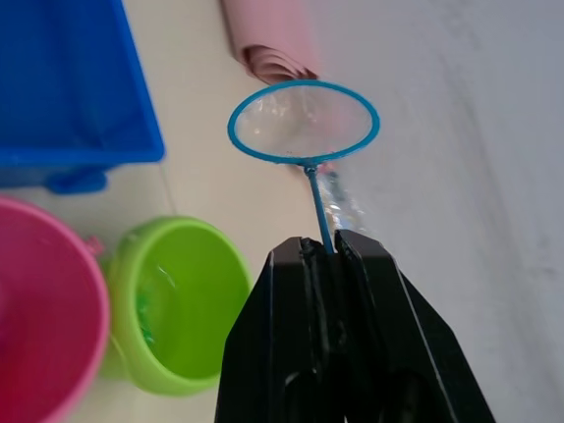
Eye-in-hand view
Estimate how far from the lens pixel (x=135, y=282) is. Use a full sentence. The z-distance from the camera to pixel (x=135, y=282) is 20.4 cm.
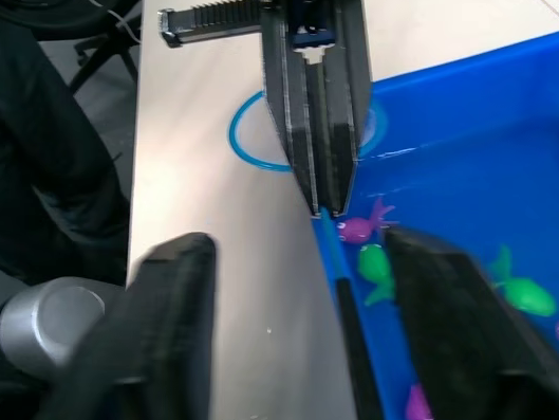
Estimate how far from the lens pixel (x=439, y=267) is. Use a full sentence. The z-distance from the camera to pixel (x=439, y=267) is 7.3 cm.
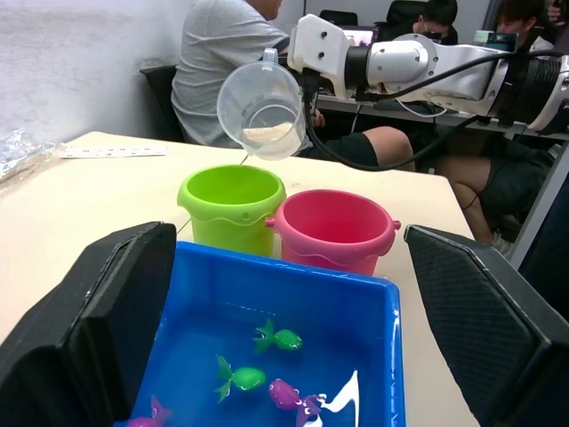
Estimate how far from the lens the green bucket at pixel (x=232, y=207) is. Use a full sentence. The z-distance from the camera to the green bucket at pixel (x=232, y=207) is 33.8 cm.
